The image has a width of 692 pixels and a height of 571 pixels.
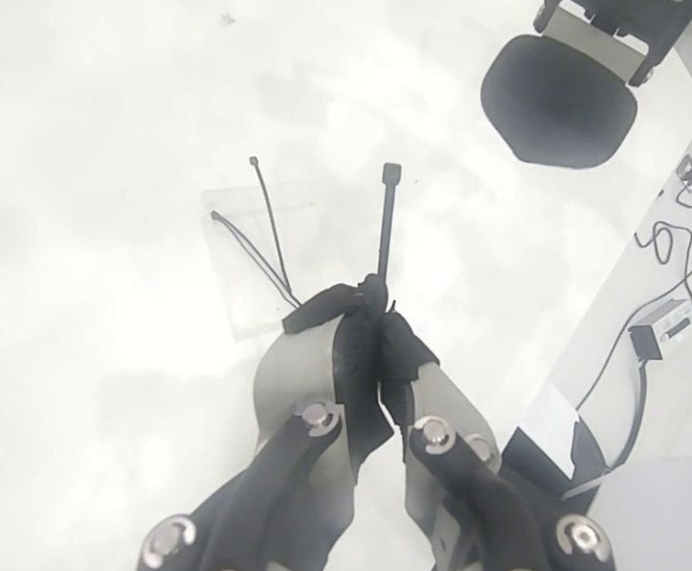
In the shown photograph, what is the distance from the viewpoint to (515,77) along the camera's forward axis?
165 mm

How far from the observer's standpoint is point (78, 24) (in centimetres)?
31.4

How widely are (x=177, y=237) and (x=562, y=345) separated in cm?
36.8

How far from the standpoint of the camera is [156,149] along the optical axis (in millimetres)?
314

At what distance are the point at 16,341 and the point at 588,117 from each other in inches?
12.96

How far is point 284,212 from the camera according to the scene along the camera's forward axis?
0.33m

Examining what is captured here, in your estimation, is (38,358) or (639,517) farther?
(639,517)

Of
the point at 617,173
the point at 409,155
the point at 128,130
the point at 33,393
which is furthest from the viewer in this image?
the point at 617,173

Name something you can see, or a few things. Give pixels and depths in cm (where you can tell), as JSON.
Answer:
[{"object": "black zip tie", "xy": [386, 229]}, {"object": "table", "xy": [4, 121], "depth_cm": 29.0}]

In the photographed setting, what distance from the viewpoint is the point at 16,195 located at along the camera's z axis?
28.4 cm

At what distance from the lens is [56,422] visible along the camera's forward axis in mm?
265

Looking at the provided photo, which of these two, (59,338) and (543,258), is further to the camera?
(543,258)

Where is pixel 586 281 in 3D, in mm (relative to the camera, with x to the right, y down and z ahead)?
(266, -2, 425)

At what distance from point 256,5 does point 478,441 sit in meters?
0.38

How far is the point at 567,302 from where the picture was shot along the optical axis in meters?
0.41

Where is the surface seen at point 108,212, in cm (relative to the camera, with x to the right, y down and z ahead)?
(-15.5, -4.5, 29.7)

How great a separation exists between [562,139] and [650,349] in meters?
1.54

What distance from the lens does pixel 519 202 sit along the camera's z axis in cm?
41.2
